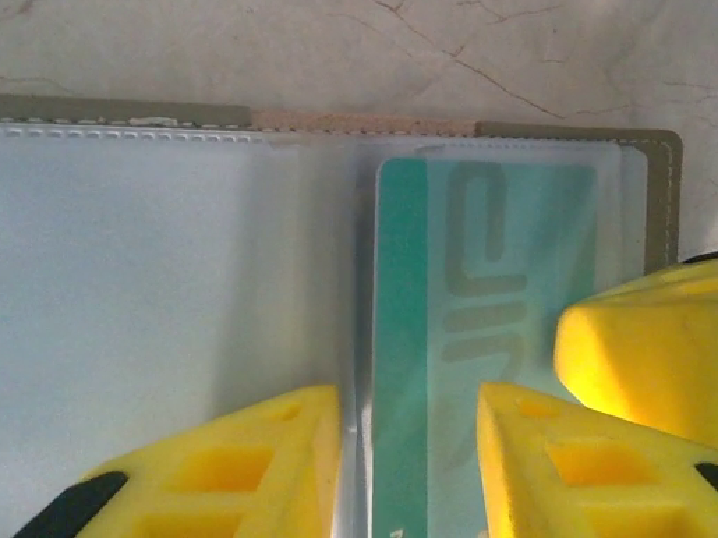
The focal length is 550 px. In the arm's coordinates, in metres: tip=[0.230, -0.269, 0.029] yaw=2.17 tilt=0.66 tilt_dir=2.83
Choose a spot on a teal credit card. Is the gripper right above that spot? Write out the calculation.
Teal credit card: pixel (502, 273)
Spot straight below the gripper: (408, 412)
Offset right in the picture ≈ 0.020 m
Offset up in the picture ≈ 0.021 m
Picture right, in the arm's axes = (cos(yaw), sin(yaw)) = (cos(2.17), sin(2.17)) = (-0.564, 0.826)
Picture up, in the arm's axes = (-sin(yaw), cos(yaw)) = (-0.826, -0.564)
Move = offset right × picture right + offset up × picture up = 0.020 × (-0.564, 0.826) + 0.021 × (-0.826, -0.564) = (-0.029, 0.005) m
Goal = tip + move = (0.230, -0.269) + (-0.029, 0.005) = (0.201, -0.264) m
Length of the move = √((-0.029)² + 0.005²) = 0.029 m
Lined up (within 0.02 m)? 0.029 ≥ 0.02, so no
